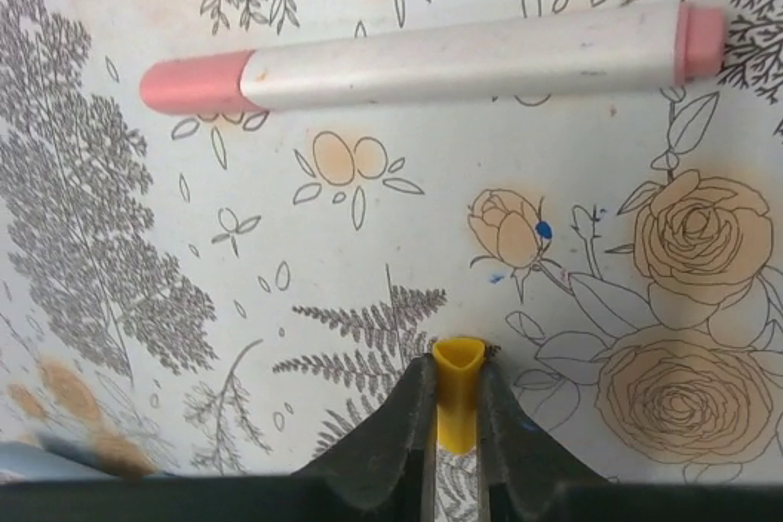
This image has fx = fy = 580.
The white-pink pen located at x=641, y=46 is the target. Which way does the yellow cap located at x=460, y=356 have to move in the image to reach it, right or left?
Right.

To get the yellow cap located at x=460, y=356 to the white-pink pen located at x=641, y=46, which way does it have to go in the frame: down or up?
Up.

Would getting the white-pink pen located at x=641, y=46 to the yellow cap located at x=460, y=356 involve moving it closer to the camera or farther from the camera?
Farther.

